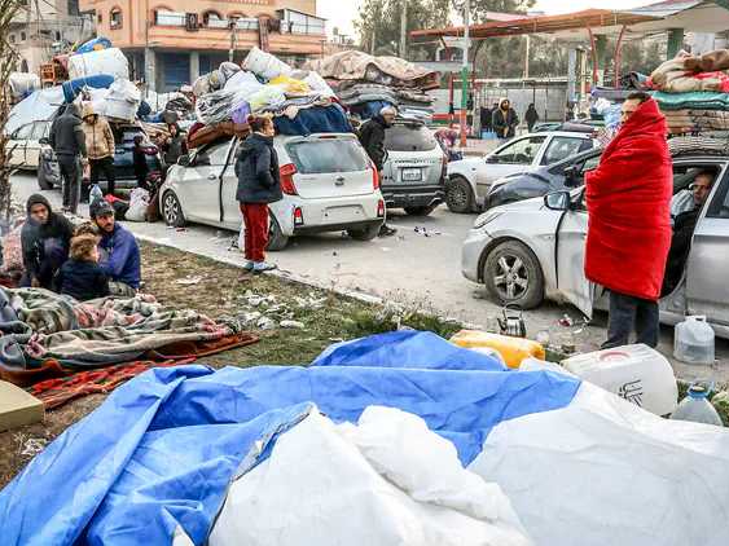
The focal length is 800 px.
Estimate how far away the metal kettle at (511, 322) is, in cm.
662.9
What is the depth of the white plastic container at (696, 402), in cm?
400.8
